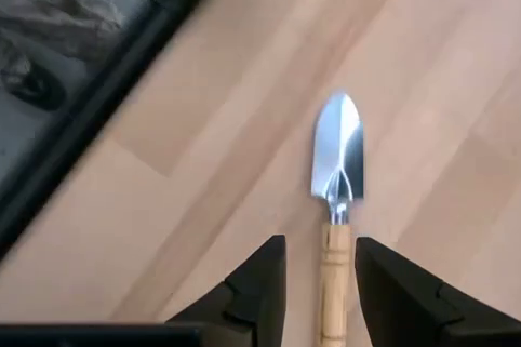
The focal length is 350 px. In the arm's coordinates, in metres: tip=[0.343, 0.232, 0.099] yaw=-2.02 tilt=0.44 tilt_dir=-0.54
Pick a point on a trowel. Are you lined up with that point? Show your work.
Trowel: at (336, 249)
Where the gripper would land: (302, 237)
Offset right in the picture: about 0.021 m
Offset up in the picture: about -0.007 m
Picture right, in the arm's axes = (cos(yaw), sin(yaw)) = (cos(-2.02), sin(-2.02)) = (-0.434, -0.901)
Picture up, in the arm's axes = (-sin(yaw), cos(yaw)) = (0.901, -0.434)
Move = offset right * picture right + offset up * picture up = 0.021 * (-0.434, -0.901) + (-0.007) * (0.901, -0.434) = (-0.015, -0.016) m
New position = tip + move = (0.343, 0.232) + (-0.015, -0.016) = (0.328, 0.216) m
Length of the move = sqrt((-0.015)^2 + (-0.016)^2) = 0.022 m
Lined up (within 0.02 m)? 0.022 >= 0.02, so no
